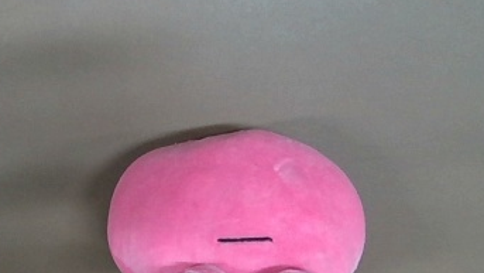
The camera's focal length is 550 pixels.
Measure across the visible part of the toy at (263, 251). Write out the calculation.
Real span ≈ 17.8 cm
Opposite edges: (112, 253), (362, 250)
Span in the image = √((362 − 112)² + (253 − 250)²) = 250 px
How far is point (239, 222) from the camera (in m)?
0.344
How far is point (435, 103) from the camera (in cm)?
45.1
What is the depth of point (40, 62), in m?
0.446
